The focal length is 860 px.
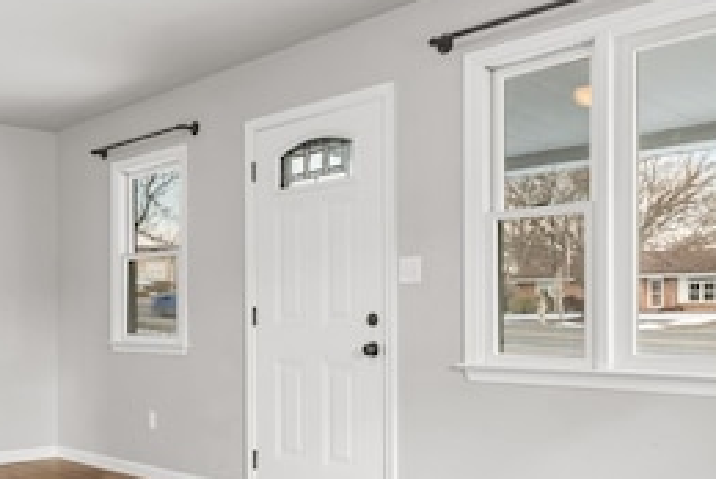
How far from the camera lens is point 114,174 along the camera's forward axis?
596cm

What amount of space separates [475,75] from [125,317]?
3157mm

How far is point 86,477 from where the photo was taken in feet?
17.7

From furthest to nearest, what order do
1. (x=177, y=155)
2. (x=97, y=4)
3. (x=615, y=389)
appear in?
(x=177, y=155), (x=97, y=4), (x=615, y=389)

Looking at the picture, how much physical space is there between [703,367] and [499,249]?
38.7 inches

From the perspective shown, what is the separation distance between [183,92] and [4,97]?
4.00 feet

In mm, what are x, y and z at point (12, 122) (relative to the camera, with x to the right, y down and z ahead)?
(-2573, -867, 6176)

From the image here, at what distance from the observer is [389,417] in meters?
4.08

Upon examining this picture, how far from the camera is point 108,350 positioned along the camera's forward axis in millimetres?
5864

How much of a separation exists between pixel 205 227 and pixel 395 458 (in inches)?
78.0

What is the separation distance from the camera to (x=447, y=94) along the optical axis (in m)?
4.02

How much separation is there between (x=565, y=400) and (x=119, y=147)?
3.66 m

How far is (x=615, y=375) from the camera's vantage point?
3.38 metres

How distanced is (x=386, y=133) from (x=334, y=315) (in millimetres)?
944

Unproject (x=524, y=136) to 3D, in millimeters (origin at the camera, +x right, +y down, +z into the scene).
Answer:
(682, -423, 3840)

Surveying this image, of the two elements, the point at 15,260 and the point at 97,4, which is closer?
the point at 97,4

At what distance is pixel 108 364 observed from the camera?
5.85 metres

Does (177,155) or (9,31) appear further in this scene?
(177,155)

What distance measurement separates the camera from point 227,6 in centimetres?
414

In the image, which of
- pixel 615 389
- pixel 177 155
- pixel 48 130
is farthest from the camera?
pixel 48 130

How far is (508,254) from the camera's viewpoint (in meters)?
3.82

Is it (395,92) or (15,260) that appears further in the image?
(15,260)

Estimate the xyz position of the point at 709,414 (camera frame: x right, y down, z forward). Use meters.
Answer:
(1.21, 0.62, 3.15)
